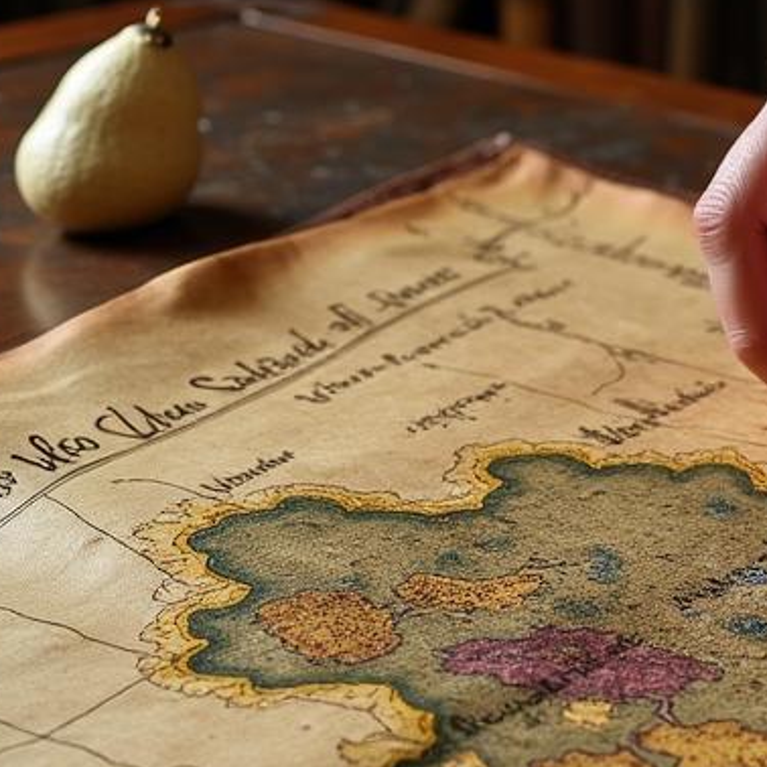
Q1. Range to the pear located at (114, 134) in meters? Roughly is fine. Return JSON.
A1. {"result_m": 1.6}

